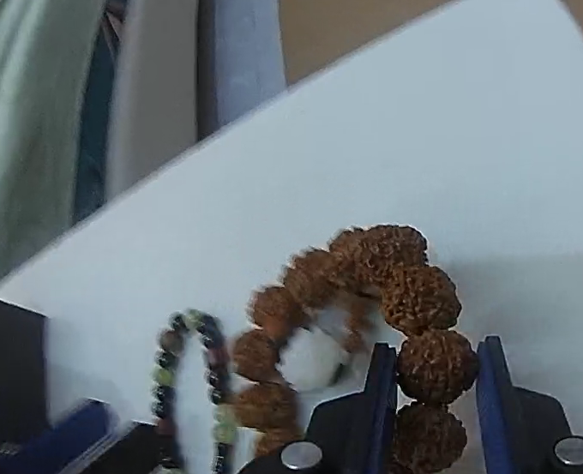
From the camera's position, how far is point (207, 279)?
0.742 ft

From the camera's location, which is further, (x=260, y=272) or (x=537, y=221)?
(x=260, y=272)

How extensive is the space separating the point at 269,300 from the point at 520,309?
0.080m

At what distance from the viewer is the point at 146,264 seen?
9.99 inches

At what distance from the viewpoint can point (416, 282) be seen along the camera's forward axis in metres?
0.126

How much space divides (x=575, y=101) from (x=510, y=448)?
12.9 centimetres

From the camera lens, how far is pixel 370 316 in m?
0.164

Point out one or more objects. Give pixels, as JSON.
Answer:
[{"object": "brown seed bracelet", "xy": [425, 301]}]

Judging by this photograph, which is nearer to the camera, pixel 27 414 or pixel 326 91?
pixel 326 91

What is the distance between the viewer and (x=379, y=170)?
19.2cm

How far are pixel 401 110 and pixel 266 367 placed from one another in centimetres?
10.7

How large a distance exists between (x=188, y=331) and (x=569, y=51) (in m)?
0.189

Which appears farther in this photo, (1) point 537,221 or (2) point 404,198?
(2) point 404,198

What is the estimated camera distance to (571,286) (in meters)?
0.139

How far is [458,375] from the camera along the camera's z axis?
113mm

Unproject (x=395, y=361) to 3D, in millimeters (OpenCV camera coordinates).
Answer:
(23, 29, 117)

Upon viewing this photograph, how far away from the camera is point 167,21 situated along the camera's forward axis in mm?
883

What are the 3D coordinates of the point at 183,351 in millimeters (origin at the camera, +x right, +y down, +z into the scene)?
(-48, 49, 222)
